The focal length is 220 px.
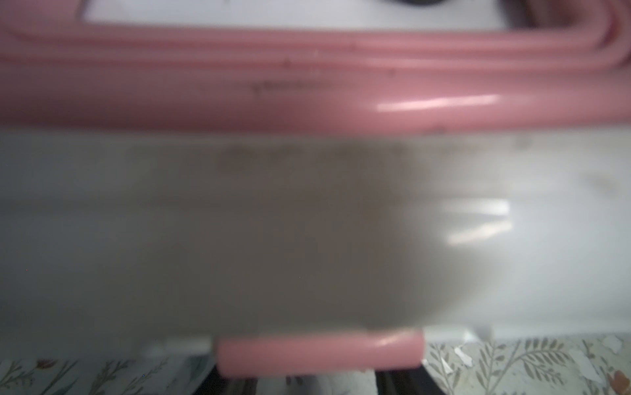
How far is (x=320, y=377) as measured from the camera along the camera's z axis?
118 millimetres

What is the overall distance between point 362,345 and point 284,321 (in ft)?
0.063

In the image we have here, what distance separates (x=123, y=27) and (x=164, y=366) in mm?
143

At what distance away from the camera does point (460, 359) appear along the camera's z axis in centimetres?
12.3

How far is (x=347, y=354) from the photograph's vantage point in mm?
52

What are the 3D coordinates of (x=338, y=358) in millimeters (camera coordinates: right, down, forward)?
(5, 35, 52)

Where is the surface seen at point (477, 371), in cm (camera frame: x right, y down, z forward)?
(8.9, 8.9, 12.2)

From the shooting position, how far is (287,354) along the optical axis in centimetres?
5.1

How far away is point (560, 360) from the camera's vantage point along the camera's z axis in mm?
124

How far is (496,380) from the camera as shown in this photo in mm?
120

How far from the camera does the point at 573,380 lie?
0.122 meters

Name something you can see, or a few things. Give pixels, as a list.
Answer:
- pink latch (317, 355)

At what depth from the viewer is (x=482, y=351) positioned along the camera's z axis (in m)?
0.125
